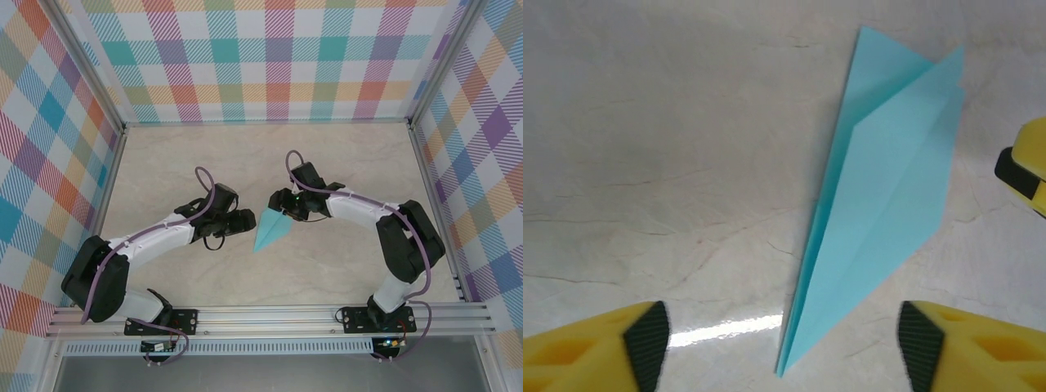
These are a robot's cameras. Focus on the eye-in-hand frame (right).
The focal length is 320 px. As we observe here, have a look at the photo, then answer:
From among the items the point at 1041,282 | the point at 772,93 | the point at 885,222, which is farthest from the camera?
the point at 1041,282

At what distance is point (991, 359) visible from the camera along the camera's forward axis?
0.061 meters

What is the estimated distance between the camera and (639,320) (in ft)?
0.253

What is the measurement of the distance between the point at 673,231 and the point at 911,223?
0.148 m

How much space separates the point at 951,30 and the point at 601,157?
0.224 m

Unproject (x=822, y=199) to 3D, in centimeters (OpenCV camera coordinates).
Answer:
(2.3, 0.1, 17.7)

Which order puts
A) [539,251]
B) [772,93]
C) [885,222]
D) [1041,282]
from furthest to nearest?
[1041,282], [885,222], [772,93], [539,251]

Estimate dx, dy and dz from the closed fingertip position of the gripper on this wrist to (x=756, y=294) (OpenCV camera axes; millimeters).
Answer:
(-13, 15, 71)

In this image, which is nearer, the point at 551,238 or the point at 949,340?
the point at 949,340

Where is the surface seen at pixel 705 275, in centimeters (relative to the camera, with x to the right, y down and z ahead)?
(-3.5, 3.7, 15.2)

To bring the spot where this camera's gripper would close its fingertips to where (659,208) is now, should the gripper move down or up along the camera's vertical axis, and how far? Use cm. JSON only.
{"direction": "up", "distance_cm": 3.0}

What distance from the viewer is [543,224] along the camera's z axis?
4.84 inches

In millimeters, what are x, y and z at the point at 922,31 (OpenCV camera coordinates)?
(89, -104, 199)

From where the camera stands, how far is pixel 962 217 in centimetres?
22.9

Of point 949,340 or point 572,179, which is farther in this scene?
point 572,179

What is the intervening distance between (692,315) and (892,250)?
4.94 inches

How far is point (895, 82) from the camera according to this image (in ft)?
0.634

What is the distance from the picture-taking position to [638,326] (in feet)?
0.251

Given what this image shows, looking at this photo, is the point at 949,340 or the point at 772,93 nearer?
the point at 949,340

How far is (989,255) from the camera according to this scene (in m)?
0.247

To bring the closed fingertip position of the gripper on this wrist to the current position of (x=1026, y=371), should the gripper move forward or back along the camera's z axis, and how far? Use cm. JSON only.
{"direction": "back", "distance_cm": 3.5}

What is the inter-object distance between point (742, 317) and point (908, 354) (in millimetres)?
93

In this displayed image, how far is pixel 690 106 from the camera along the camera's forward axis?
14.3cm

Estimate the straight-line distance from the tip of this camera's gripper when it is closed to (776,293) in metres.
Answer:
0.078

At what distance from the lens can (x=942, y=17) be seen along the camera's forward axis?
0.676ft

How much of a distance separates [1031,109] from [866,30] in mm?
173

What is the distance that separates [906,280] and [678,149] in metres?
0.163
